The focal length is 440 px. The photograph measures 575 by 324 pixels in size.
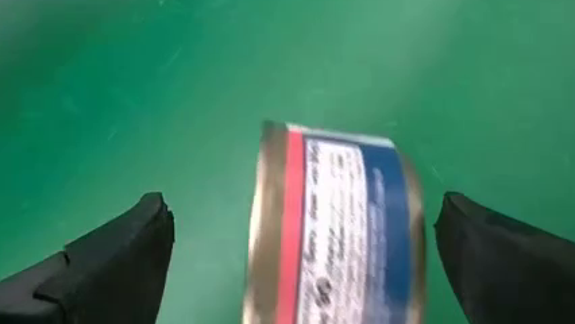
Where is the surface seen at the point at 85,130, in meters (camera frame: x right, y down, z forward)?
(-0.102, -0.016, 0.214)

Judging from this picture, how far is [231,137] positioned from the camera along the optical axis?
0.696ft

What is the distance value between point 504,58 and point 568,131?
0.046 metres

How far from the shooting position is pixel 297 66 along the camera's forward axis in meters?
0.224

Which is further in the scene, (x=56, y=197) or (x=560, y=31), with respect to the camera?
(x=560, y=31)

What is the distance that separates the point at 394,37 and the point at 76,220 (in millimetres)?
183

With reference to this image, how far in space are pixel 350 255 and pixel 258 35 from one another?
15.4 centimetres

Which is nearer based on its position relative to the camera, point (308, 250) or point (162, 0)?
point (308, 250)

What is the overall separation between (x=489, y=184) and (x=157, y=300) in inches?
6.37

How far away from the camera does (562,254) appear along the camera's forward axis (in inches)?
2.93

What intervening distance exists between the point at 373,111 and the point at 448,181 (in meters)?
0.048

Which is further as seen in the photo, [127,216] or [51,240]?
[51,240]

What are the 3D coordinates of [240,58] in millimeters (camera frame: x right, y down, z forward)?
(-25, -54, 227)

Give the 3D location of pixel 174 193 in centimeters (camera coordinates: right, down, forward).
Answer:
(-5.3, 1.5, 20.3)

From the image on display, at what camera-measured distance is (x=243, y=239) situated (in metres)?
0.196

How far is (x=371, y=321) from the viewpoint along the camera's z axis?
0.110 m

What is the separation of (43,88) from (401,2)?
198mm

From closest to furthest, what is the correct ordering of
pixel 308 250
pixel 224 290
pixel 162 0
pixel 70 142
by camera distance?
pixel 308 250, pixel 224 290, pixel 70 142, pixel 162 0

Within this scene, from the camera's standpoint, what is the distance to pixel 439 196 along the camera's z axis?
20.1 centimetres

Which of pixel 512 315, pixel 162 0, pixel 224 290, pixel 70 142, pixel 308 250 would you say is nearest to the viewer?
pixel 512 315

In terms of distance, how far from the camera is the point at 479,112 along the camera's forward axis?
21.4cm

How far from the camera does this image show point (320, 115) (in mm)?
215

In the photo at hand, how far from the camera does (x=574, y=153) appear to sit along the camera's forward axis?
206 mm
